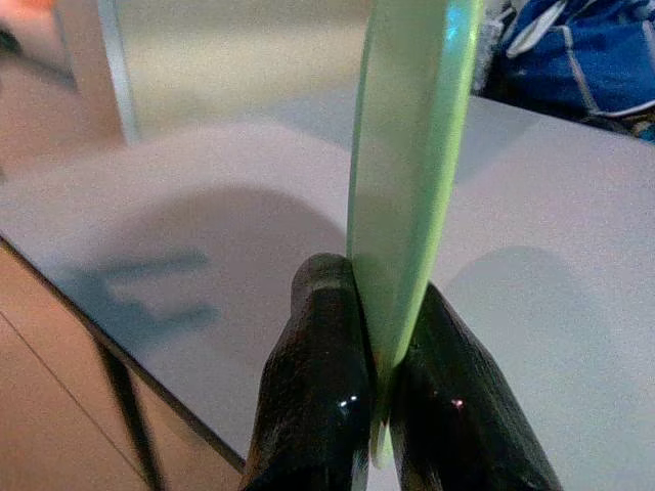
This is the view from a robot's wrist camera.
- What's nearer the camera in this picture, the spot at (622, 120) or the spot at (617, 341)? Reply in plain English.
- Depth-wise, of the spot at (622, 120) and the spot at (617, 341), the nearer is the spot at (617, 341).
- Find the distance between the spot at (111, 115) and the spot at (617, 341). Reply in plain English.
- The direct distance between the spot at (111, 115) and the spot at (617, 341) works out to 53.1 cm.
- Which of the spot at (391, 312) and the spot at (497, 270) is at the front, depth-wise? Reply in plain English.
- Comparing the spot at (391, 312) with the spot at (497, 270), the nearer to the camera is the spot at (391, 312).
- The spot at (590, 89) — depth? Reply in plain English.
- Relative to the camera, the spot at (590, 89) sits at a depth of 73.3 cm.
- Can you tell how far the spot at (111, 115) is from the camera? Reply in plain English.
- The camera is separated from the spot at (111, 115) by 47.9 cm.
